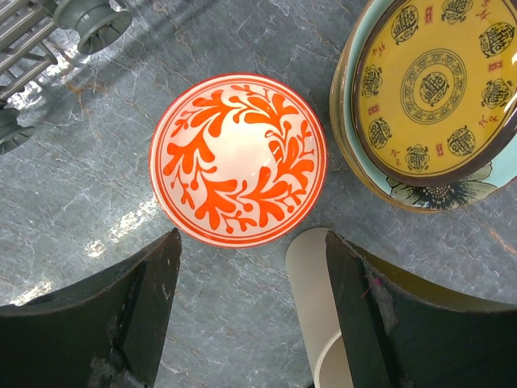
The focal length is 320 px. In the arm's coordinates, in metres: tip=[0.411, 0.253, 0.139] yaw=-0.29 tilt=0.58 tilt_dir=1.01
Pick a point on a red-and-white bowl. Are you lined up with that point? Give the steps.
Red-and-white bowl: pixel (237, 158)
Where the gripper would land: (230, 180)
Gap right in the image ≈ 0.006 m
Gap up in the image ≈ 0.018 m
Image right, in the arm's axes = (cos(yaw), sin(yaw)) = (cos(-0.29), sin(-0.29)) = (0.958, -0.286)
Image up, in the arm's axes = (-sin(yaw), cos(yaw)) = (0.286, 0.958)
Move = gap right · image right + gap up · image up = 0.006 · (0.958, -0.286) + 0.018 · (0.286, 0.958) = (0.011, 0.016) m
Goal = tip + move = (0.411, 0.253) + (0.011, 0.016) = (0.422, 0.269) m
Length of the move = √(0.011² + 0.016²) = 0.019 m
Lined up (within 0.02 m)? 0.019 < 0.02, so yes
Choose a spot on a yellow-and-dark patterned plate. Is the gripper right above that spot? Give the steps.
Yellow-and-dark patterned plate: pixel (436, 80)
Where the gripper would land: (230, 180)
Gap right in the image ≈ 0.158 m
Gap up in the image ≈ 0.075 m
Image right, in the arm's axes = (cos(yaw), sin(yaw)) = (cos(-0.29), sin(-0.29)) = (0.958, -0.286)
Image up, in the arm's axes = (-sin(yaw), cos(yaw)) = (0.286, 0.958)
Move = gap right · image right + gap up · image up = 0.158 · (0.958, -0.286) + 0.075 · (0.286, 0.958) = (0.173, 0.027) m
Goal = tip + move = (0.411, 0.253) + (0.173, 0.027) = (0.584, 0.280) m
Length of the move = √(0.173² + 0.027²) = 0.175 m
Lined up (within 0.02 m)? 0.175 ≥ 0.02, so no
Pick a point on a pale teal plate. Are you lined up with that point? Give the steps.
Pale teal plate: pixel (506, 166)
Where the gripper would land: (230, 180)
Gap right in the image ≈ 0.234 m
Gap up in the image ≈ 0.006 m
Image right, in the arm's axes = (cos(yaw), sin(yaw)) = (cos(-0.29), sin(-0.29)) = (0.958, -0.286)
Image up, in the arm's axes = (-sin(yaw), cos(yaw)) = (0.286, 0.958)
Move = gap right · image right + gap up · image up = 0.234 · (0.958, -0.286) + 0.006 · (0.286, 0.958) = (0.226, -0.061) m
Goal = tip + move = (0.411, 0.253) + (0.226, -0.061) = (0.637, 0.192) m
Length of the move = √(0.226² + (-0.061)²) = 0.234 m
Lined up (within 0.02 m)? 0.234 ≥ 0.02, so no
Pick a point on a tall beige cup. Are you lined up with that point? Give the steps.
Tall beige cup: pixel (319, 307)
Where the gripper would land: (230, 180)
Gap right in the image ≈ 0.047 m
Gap up in the image ≈ -0.063 m
Image right, in the arm's axes = (cos(yaw), sin(yaw)) = (cos(-0.29), sin(-0.29)) = (0.958, -0.286)
Image up, in the arm's axes = (-sin(yaw), cos(yaw)) = (0.286, 0.958)
Move = gap right · image right + gap up · image up = 0.047 · (0.958, -0.286) + (-0.063) · (0.286, 0.958) = (0.027, -0.074) m
Goal = tip + move = (0.411, 0.253) + (0.027, -0.074) = (0.438, 0.179) m
Length of the move = √(0.027² + (-0.074)²) = 0.079 m
Lined up (within 0.02 m)? 0.079 ≥ 0.02, so no
